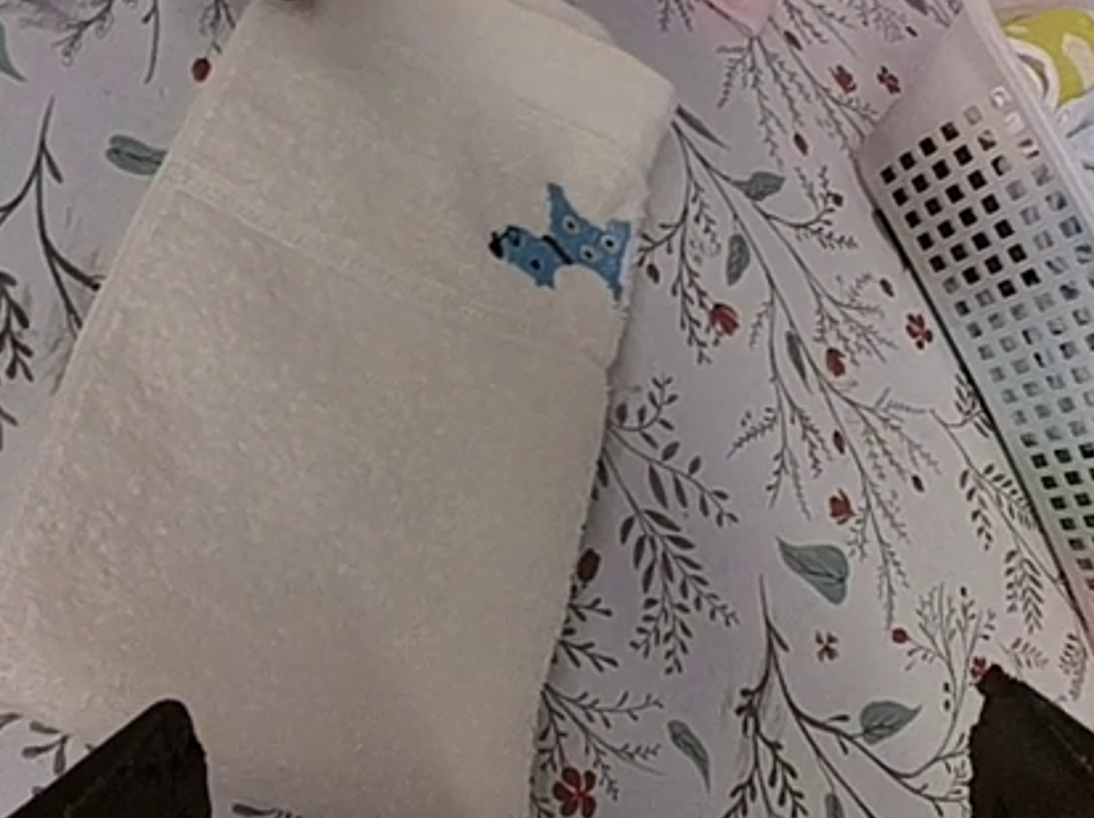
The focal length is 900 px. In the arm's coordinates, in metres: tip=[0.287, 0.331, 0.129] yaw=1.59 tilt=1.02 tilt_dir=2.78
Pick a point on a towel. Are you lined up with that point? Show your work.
Towel: at (300, 499)
Spot straight below the gripper: (332, 732)
Error right in the image ≈ -0.011 m
Error up in the image ≈ 0.052 m
Image right, in the arm's axes = (cos(yaw), sin(yaw)) = (cos(1.59), sin(1.59)) = (-0.019, 1.000)
Image up, in the arm's axes = (-sin(yaw), cos(yaw)) = (-1.000, -0.019)
Move = error right * image right + error up * image up = -0.011 * (-0.019, 1.000) + 0.052 * (-1.000, -0.019) = (-0.052, -0.012) m
Target = tip + move = (0.287, 0.331) + (-0.052, -0.012) = (0.235, 0.319) m
Distance to move = sqrt((-0.052)^2 + (-0.012)^2) = 0.053 m
Lined up (within 0.02 m)? 0.053 >= 0.02, so no
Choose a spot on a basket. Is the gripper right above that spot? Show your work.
Basket: at (1047, 313)
Spot straight below the gripper: (332, 732)
Error right in the image ≈ 0.236 m
Error up in the image ≈ 0.134 m
Image right, in the arm's axes = (cos(yaw), sin(yaw)) = (cos(1.59), sin(1.59)) = (-0.019, 1.000)
Image up, in the arm's axes = (-sin(yaw), cos(yaw)) = (-1.000, -0.019)
Move = error right * image right + error up * image up = 0.236 * (-0.019, 1.000) + 0.134 * (-1.000, -0.019) = (-0.138, 0.233) m
Target = tip + move = (0.287, 0.331) + (-0.138, 0.233) = (0.149, 0.564) m
Distance to move = sqrt((-0.138)^2 + 0.233^2) = 0.271 m
Lined up (within 0.02 m)? 0.271 >= 0.02, so no
